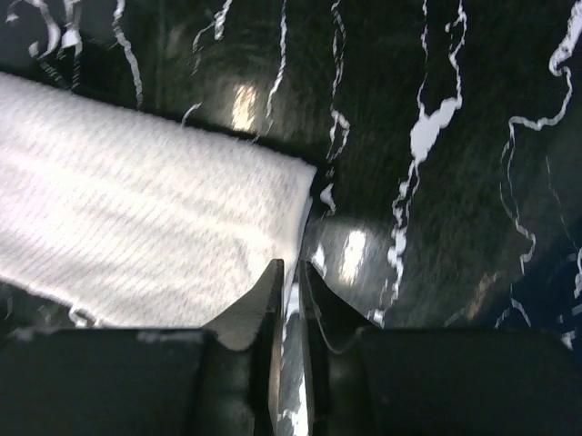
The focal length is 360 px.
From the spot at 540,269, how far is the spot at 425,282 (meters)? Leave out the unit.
0.050
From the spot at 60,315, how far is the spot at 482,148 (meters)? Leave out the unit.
0.287
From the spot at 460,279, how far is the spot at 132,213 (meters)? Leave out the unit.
0.166
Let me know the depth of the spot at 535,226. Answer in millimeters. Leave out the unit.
152
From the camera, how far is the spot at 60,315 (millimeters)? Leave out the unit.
255
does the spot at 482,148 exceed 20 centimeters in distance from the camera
nope
